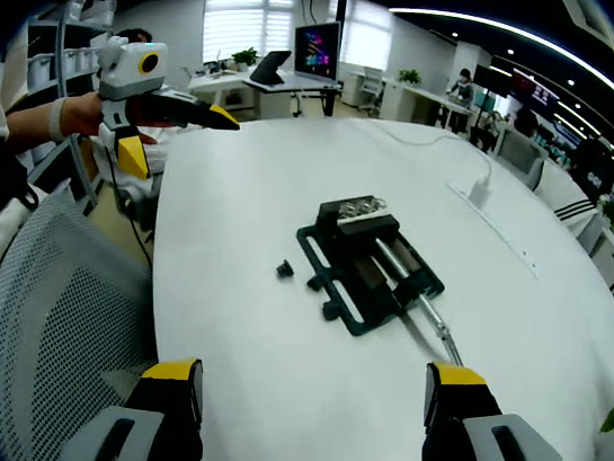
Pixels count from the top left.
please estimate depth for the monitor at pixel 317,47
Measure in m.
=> Around 0.709 metres.
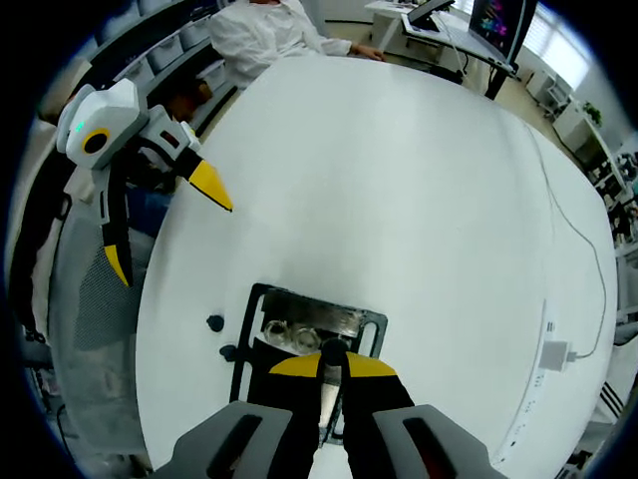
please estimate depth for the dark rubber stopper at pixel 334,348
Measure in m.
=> Around 0.120 metres.
